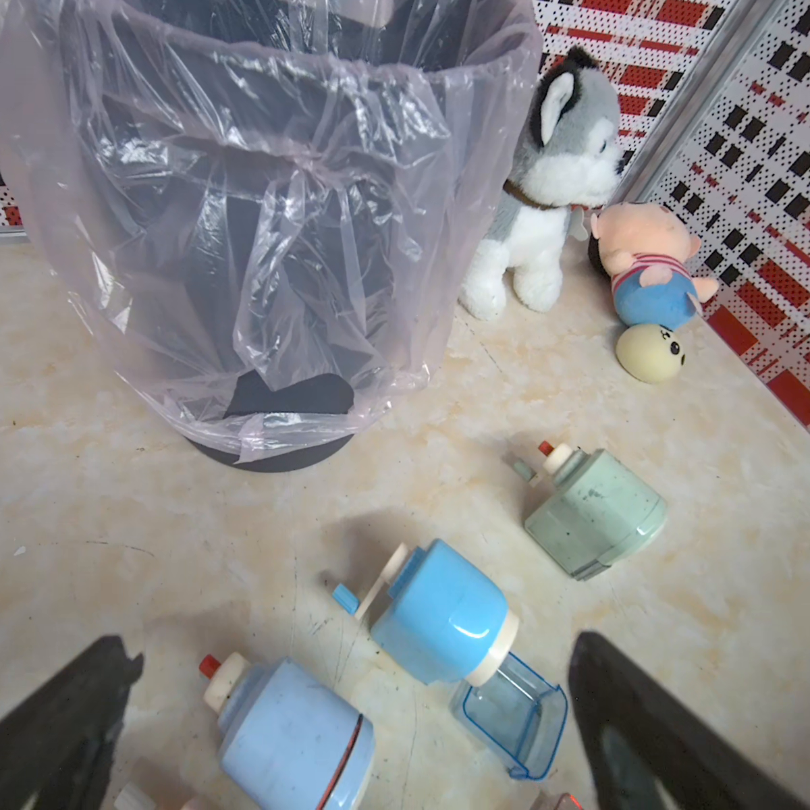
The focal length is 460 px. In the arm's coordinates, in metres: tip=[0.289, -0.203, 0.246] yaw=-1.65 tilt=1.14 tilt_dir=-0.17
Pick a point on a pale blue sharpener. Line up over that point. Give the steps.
Pale blue sharpener: at (293, 729)
Spot straight below the gripper: (280, 726)
Offset right in the picture ≈ 0.006 m
Offset up in the picture ≈ -0.002 m
Picture right, in the arm's axes = (cos(yaw), sin(yaw)) = (cos(-1.65), sin(-1.65)) = (-0.079, -0.997)
Picture up, in the arm's axes = (-sin(yaw), cos(yaw)) = (0.997, -0.079)
Move = offset right × picture right + offset up × picture up = 0.006 × (-0.079, -0.997) + (-0.002) × (0.997, -0.079) = (-0.002, -0.006) m
Target = tip + move = (0.289, -0.203) + (-0.002, -0.006) = (0.287, -0.209) m
Length of the move = √((-0.002)² + (-0.006)²) = 0.006 m
Lined up before the move (within 0.02 m)? 0.006 < 0.02, so yes
